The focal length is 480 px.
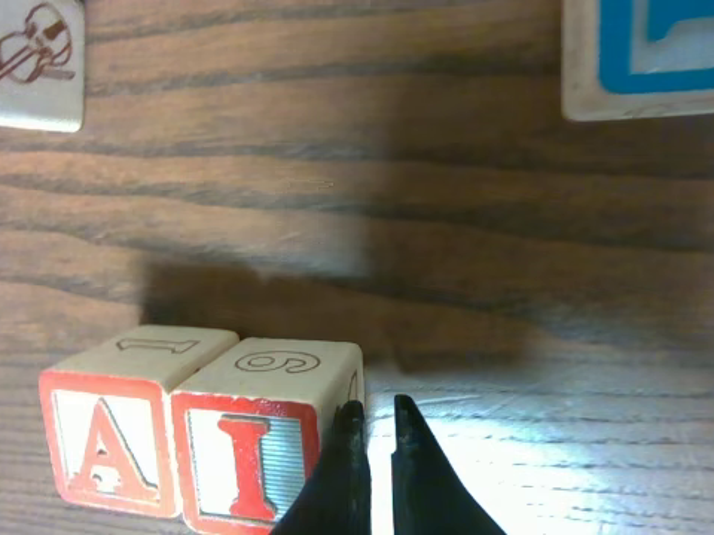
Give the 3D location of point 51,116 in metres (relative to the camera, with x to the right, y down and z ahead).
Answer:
(-0.069, -0.034, 0.109)

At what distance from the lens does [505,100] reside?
0.094 m

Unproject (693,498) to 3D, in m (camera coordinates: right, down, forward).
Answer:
(0.070, 0.048, 0.098)

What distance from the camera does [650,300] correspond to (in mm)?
93

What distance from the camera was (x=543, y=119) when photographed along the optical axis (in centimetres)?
9.3

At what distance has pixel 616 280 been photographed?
9.4cm

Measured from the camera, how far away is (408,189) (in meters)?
0.102

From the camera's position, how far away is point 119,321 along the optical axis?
0.414 feet

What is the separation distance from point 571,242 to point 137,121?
0.332 ft

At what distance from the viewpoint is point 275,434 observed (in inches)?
3.37

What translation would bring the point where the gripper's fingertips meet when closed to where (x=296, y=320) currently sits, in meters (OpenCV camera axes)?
(-0.016, -0.022, 0.018)

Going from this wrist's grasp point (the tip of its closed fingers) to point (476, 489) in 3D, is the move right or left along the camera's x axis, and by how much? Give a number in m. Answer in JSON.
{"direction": "right", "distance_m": 0.026}

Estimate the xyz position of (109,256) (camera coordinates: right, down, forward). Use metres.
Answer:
(-0.063, -0.003, 0.123)

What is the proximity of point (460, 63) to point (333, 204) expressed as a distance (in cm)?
3.9

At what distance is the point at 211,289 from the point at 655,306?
0.097 m

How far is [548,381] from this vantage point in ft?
0.333

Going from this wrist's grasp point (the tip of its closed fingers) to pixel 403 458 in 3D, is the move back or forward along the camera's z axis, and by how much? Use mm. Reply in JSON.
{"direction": "back", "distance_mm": 24}

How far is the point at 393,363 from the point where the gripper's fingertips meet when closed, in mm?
20

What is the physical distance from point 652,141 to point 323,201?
0.216ft

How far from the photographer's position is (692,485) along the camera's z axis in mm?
98

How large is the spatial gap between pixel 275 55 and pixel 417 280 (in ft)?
0.187

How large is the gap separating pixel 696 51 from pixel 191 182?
0.323 feet
